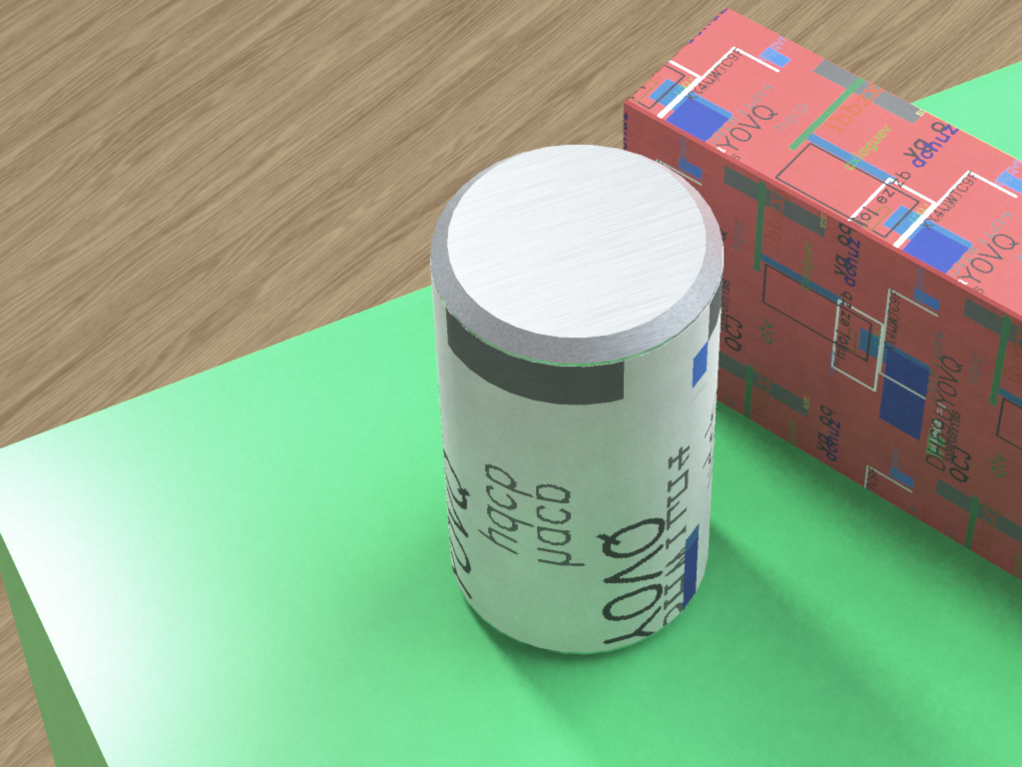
(1) what is distance of pixel (1009, 88) to the camera
Solution: It's roughly 82.9 centimeters from the lens.
(2) Let me check the distance from pixel (323, 652) to the can at (578, 392).
Solution: Roughly 12.6 centimeters.
(3) So how far away from us is the can at (578, 392) in this picture?
Solution: It's 62.2 centimeters away.
